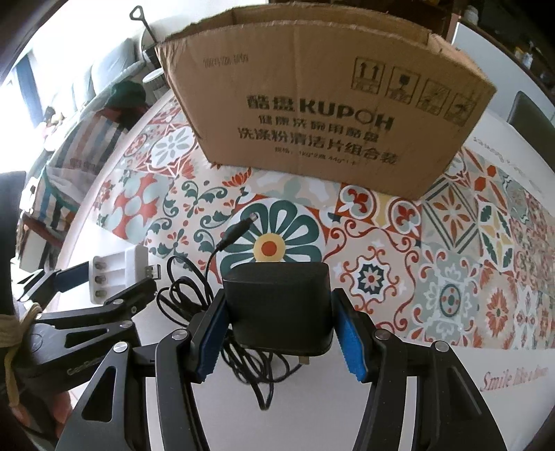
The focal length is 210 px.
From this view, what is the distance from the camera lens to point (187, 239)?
7.60 inches

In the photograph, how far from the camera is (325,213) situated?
19.1 cm

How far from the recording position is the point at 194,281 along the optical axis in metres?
0.18

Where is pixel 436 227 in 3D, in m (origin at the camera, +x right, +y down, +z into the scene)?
(0.160, -0.012, 0.177)

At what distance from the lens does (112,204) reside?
222 mm

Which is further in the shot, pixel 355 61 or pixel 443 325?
pixel 443 325

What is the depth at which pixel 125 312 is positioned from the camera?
9.6 cm

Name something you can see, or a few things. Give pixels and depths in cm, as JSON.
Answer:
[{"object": "colourful patterned mat", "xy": [381, 260], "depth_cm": 17.1}, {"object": "open brown cardboard box", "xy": [312, 115], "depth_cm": 13.3}, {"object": "black power adapter", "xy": [277, 305], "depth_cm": 9.4}]

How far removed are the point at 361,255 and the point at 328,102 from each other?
0.12m

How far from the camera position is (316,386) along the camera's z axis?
138 millimetres

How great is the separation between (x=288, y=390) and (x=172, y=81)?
0.852 ft

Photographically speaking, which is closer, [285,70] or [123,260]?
[285,70]

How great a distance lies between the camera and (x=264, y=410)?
132 millimetres

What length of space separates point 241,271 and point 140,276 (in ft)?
0.31

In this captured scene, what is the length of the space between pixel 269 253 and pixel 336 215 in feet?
0.23

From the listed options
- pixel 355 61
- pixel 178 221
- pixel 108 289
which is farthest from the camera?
pixel 178 221

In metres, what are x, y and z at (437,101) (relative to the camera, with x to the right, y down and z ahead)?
(0.096, -0.085, 0.084)

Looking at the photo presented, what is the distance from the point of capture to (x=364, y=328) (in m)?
0.08
